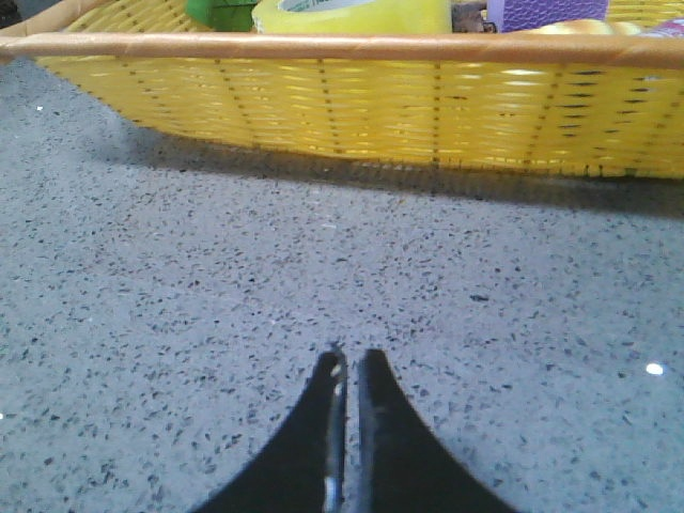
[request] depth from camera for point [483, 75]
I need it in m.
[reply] Around 0.195 m
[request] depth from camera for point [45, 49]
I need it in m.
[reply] Around 0.231 m
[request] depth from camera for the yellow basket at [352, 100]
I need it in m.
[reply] Around 0.223 m
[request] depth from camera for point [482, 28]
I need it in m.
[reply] Around 0.344 m
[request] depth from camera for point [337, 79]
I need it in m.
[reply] Around 0.213 m
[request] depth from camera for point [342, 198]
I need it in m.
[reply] Around 0.245 m
